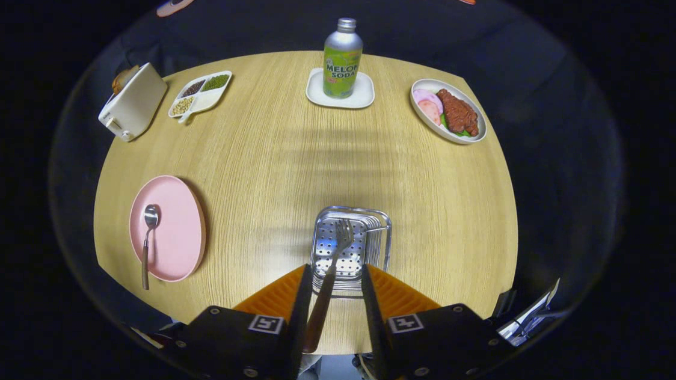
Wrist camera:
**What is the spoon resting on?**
The pink plate

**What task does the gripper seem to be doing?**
It seems to be picking up or placing a fork at the metal tray.

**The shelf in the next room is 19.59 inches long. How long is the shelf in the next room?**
19.59 inches

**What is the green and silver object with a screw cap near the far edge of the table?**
A melon soda bottle

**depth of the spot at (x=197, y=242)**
around 24 cm

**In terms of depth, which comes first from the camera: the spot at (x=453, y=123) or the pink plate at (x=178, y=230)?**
the pink plate at (x=178, y=230)

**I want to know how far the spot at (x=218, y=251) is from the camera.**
around 25 cm

